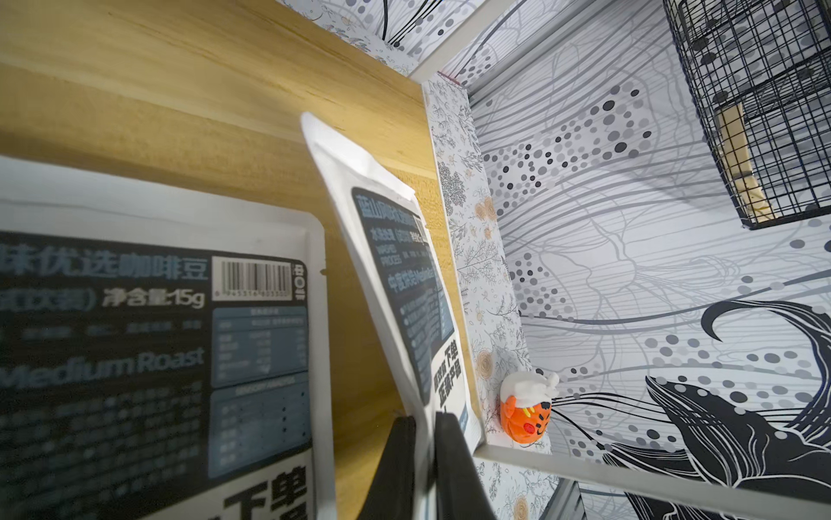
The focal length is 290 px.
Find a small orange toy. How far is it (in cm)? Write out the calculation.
Position in the image: (526, 392)
Edge pixels: (500, 406), (550, 406)
Size in pixels = 550 − 500 = 50 px
Physical size ≈ 7.3 cm
Distance from the camera = focal length × physical size / size in pixels = 290 × 7.3 / 50 = 42.3 cm
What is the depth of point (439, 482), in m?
0.06
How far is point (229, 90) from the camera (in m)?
0.10
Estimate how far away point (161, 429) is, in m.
0.07
